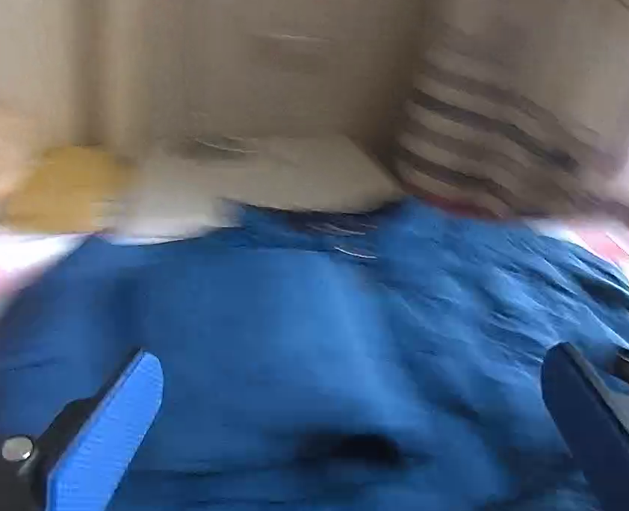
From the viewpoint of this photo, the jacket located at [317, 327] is 11.0 inches away.
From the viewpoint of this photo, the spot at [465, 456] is 8.4 inches away.
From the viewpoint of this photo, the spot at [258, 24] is 34.8 inches away.
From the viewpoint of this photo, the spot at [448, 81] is 31.1 inches away.
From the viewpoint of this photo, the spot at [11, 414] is 8.1 inches away.
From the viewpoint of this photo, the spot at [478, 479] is 7.9 inches away.
